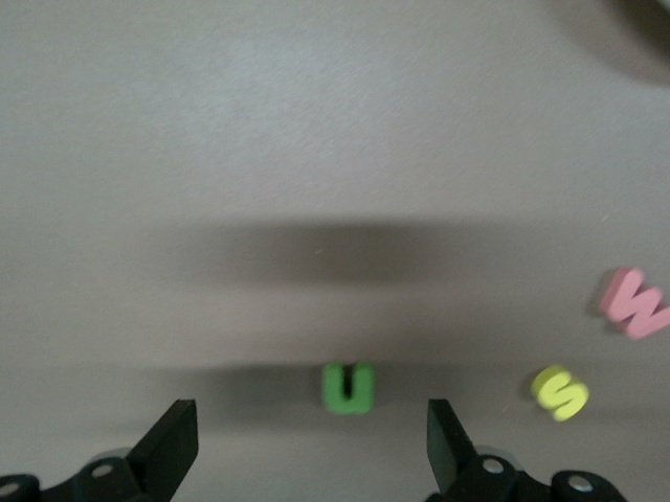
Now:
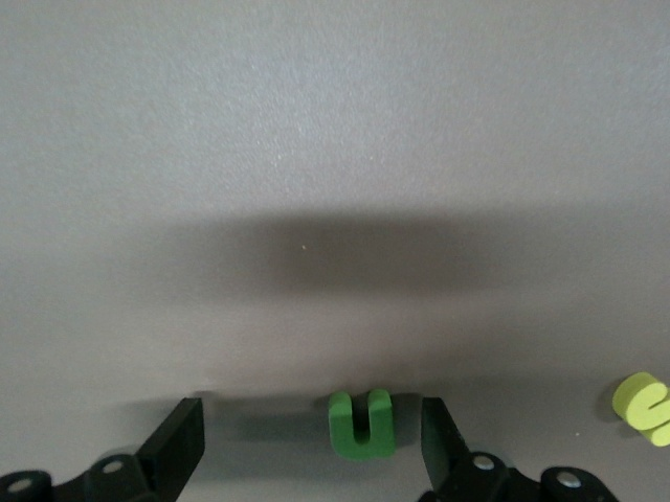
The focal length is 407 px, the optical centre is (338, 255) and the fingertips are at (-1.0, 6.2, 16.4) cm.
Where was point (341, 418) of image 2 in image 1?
[334, 381]
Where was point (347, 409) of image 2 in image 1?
[338, 376]
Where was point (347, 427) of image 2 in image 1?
[337, 388]
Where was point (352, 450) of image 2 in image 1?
[340, 406]
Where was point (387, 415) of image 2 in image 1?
[370, 381]
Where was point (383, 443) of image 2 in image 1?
[365, 403]
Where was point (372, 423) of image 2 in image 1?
[357, 386]
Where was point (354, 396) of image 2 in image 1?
[344, 366]
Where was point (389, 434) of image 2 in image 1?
[371, 396]
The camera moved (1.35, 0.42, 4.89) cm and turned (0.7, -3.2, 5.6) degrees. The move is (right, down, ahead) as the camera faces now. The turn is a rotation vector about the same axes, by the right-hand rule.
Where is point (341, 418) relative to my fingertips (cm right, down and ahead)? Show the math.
Same point in image 1: (334, 381)
Lens distortion: small
Corrected for the turn = (334, 381) rotated by (-0.7, 3.2, -5.6) degrees = (369, 385)
Disparity in y = 385 - 418 = -33 px
Pixels from centre = 385 - 255 = 130 px
Depth = (focal length * move down - pixels from centre * move ahead) / disparity = (407 * 0.42 - 130 * 4.89) / (-33) = (170.94 - 635.7) / (-33) = -464.76 / (-33) = 14.1 cm
Right of the camera = (x - centre x) * depth / focal length = (341 - 338) * 14.1 / 407 = 0.1 cm
Down from the camera = (y - centre y) * depth / focal length = (418 - 255) * 14.1 / 407 = 5.6 cm
From the fingertips = (right, down, depth) - fingertips = (0.1, 5.6, 14.1) - (-1.0, 6.2, 16.4) = (1.1, -0.6, -2.3) cm
Between the fingers? yes
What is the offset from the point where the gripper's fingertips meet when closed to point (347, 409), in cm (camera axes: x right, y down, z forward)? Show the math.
Same point in image 1: (338, 376)
Lens distortion: small
Corrected for the turn = (338, 376) rotated by (-0.7, 3.2, -5.6) degrees = (373, 380)
Disparity in y = 380 - 409 = -29 px
Pixels from centre = 380 - 255 = 125 px
Depth = (focal length * move down - pixels from centre * move ahead) / disparity = (407 * 0.42 - 125 * 4.89) / (-29) = (170.94 - 611.25) / (-29) = -440.31 / (-29) = 15.2 cm
Right of the camera = (x - centre x) * depth / focal length = (347 - 338) * 15.2 / 407 = 0.3 cm
Down from the camera = (y - centre y) * depth / focal length = (409 - 255) * 15.2 / 407 = 5.8 cm
From the fingertips = (right, down, depth) - fingertips = (0.3, 5.8, 15.2) - (-1.0, 6.2, 16.4) = (1.3, -0.4, -1.2) cm
Between the fingers? yes
